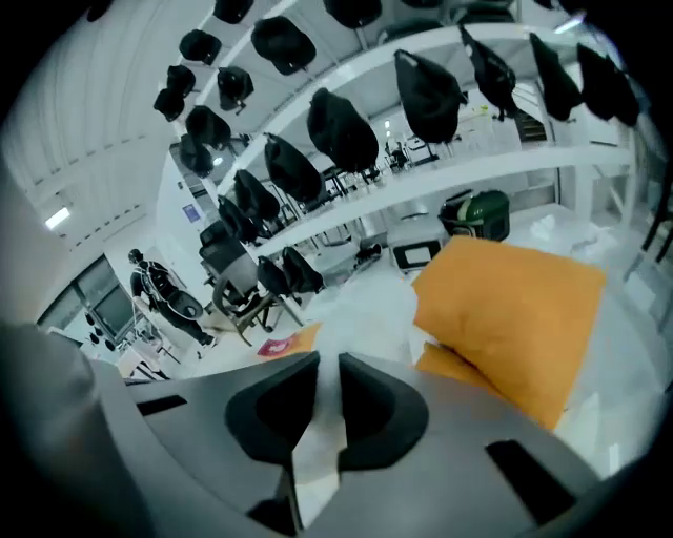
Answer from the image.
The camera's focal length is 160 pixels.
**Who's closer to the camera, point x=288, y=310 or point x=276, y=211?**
point x=276, y=211

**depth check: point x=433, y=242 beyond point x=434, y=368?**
Yep

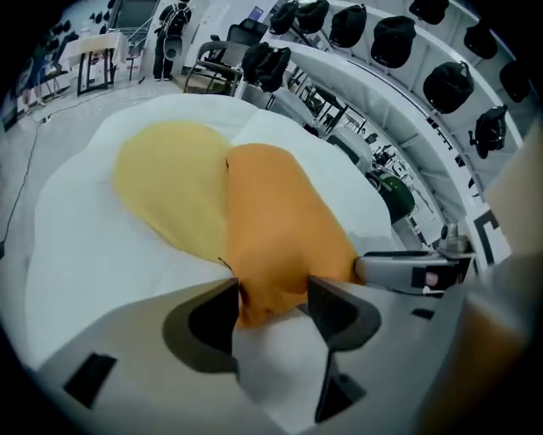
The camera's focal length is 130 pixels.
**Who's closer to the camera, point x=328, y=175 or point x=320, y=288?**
point x=320, y=288

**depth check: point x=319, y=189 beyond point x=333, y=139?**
Nope

